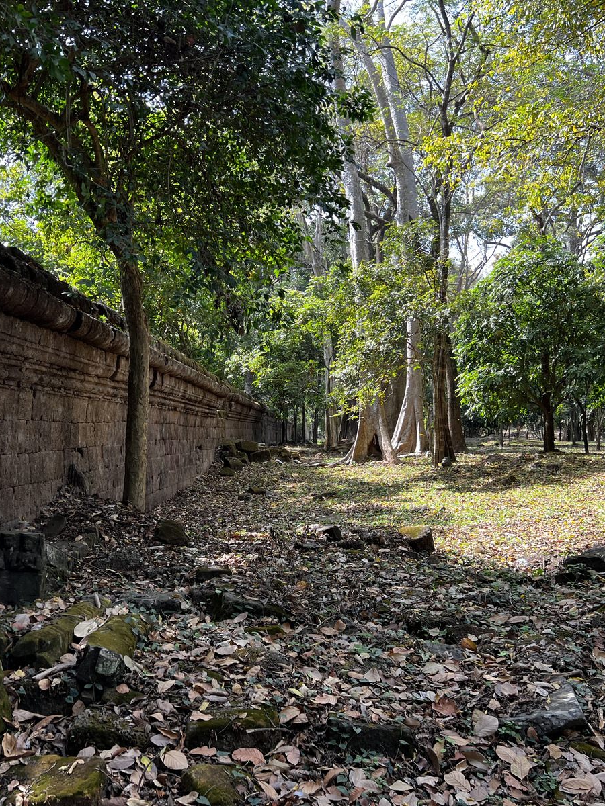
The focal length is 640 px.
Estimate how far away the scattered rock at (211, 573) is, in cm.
477.0
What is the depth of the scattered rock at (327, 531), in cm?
686.7
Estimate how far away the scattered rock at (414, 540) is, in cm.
647.7
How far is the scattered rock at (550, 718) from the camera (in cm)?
276.6
